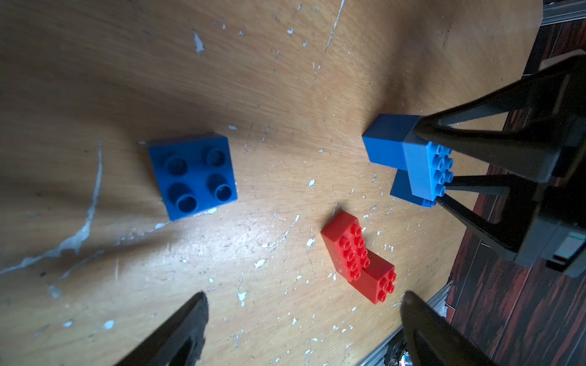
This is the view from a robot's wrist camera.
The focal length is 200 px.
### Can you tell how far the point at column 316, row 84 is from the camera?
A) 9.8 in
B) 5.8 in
B)

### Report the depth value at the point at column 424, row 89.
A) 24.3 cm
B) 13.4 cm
A)

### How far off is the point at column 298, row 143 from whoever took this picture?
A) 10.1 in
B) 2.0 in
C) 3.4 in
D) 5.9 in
D)

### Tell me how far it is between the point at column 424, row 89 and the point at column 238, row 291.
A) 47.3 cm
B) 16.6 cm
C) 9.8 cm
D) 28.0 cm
D)

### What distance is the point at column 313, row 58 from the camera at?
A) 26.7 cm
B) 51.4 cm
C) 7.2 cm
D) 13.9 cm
D)

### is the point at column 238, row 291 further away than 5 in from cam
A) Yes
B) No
A)

